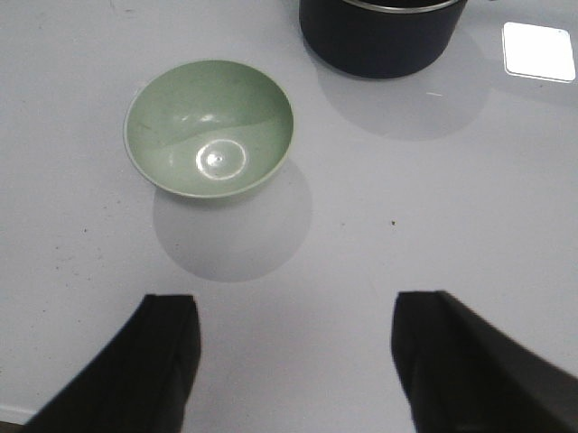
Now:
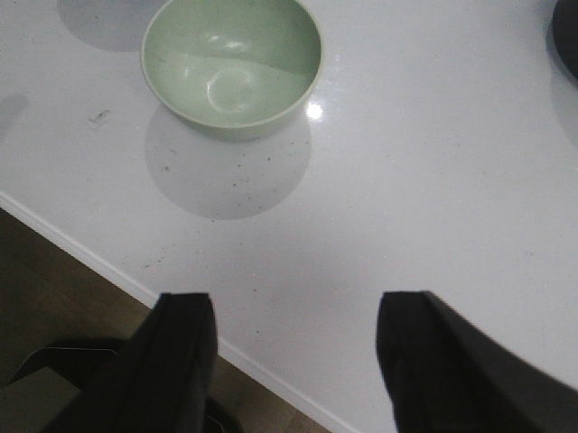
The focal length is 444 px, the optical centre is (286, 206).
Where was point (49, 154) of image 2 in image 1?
out of view
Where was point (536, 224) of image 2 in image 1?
[339, 198]
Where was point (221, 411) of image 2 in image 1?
out of view
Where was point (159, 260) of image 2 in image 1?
[0, 371]
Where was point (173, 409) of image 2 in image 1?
on the gripper
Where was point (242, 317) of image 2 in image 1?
hidden
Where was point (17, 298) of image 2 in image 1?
out of view
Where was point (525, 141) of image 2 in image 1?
[310, 133]
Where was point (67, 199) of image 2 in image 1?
out of view
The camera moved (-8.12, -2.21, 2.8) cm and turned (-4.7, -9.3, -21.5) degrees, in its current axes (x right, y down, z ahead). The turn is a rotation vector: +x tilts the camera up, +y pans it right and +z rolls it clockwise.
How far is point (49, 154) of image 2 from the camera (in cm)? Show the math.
In image 1: out of view, so can't triangulate
Depth: about 35.7 cm
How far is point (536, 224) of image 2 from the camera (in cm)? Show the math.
In image 1: (339, 198)
Lens distortion: small
With the camera's turn undone = (339, 198) rotated by (4.7, 9.3, 21.5) degrees = (419, 196)
Parallax in x = 419 - 536 = -117 px
Pixels from centre = 419 - 286 = 133 px
Depth = (focal length * move right - pixels from centre * move ahead) / parallax = (444 * (-8.12) - 133 * 2.8) / (-117) = (-3605.28 - 372.4) / (-117) = -3977.68 / (-117) = 34.0 cm
